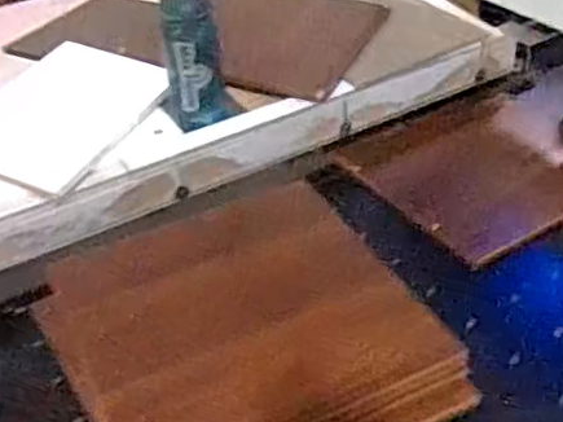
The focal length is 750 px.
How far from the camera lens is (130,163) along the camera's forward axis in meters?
1.131

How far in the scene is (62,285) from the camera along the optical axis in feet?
3.437

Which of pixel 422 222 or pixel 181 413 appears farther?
pixel 422 222

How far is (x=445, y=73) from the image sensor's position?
4.321ft

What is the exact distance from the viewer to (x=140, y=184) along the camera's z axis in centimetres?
113.6

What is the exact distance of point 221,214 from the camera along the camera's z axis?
1.139 metres

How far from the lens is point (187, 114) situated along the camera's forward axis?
117.5 cm

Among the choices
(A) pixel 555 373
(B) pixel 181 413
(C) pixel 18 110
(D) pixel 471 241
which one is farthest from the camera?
(C) pixel 18 110

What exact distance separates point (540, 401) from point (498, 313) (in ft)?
0.493

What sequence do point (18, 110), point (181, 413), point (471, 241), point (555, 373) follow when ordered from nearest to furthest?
point (181, 413) < point (555, 373) < point (471, 241) < point (18, 110)

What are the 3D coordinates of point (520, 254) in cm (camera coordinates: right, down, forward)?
(35.5, 6.4, 110.3)

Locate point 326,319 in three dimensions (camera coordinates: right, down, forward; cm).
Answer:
(5.2, 12.3, 84.8)

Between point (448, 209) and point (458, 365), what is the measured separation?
417 mm

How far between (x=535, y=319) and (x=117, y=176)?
2.056 ft

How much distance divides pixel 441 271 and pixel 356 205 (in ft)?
0.599

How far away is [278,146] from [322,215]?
170mm

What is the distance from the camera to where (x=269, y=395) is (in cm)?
79.1

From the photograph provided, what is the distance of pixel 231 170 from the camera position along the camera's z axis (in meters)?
1.200

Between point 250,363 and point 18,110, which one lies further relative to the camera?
point 18,110

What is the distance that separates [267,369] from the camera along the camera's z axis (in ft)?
2.669

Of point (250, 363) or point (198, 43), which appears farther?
point (198, 43)

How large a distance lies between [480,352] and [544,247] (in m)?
0.243

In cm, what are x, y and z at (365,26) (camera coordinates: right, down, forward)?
(16.2, -35.4, 144.0)
